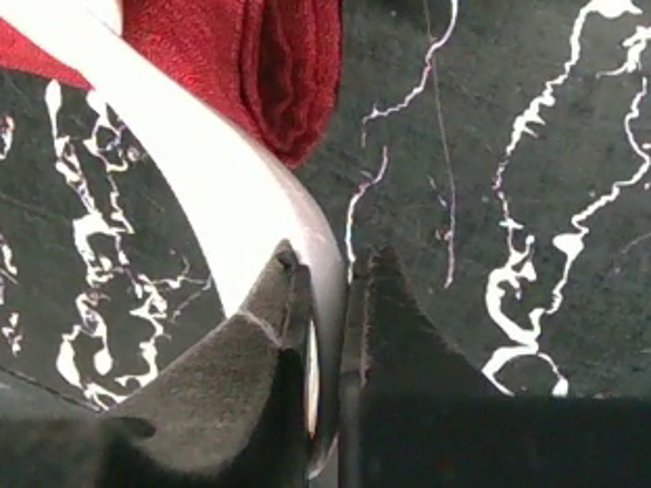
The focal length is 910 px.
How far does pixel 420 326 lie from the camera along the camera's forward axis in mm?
104

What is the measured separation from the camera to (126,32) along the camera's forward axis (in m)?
0.205

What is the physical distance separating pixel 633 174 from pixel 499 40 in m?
0.044

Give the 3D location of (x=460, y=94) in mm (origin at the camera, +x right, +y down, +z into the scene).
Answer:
(31, -34, 204)

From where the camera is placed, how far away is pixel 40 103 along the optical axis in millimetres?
260

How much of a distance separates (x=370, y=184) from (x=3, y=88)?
0.364 ft

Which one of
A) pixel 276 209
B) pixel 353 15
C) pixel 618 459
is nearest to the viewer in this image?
pixel 618 459

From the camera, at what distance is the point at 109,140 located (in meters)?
0.260

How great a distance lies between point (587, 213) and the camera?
21.4 centimetres

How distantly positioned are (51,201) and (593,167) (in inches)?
6.68

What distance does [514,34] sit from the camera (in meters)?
0.189

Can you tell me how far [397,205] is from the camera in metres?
0.236

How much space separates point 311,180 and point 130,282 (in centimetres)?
9.1

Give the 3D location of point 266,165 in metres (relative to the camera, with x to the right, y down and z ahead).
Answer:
(-0.009, -0.013, 0.148)

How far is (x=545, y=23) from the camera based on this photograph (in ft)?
0.604

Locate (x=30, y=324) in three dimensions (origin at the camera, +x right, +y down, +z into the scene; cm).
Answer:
(-10.7, 2.8, 34.3)

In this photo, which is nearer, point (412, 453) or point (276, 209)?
point (412, 453)

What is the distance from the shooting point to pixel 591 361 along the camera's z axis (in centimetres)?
24.9

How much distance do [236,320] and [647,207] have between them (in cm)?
13.2

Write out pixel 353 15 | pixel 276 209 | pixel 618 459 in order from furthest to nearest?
pixel 353 15
pixel 276 209
pixel 618 459

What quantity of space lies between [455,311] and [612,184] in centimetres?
6.6

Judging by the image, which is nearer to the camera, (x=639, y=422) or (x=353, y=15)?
(x=639, y=422)

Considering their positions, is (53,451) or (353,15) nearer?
(53,451)
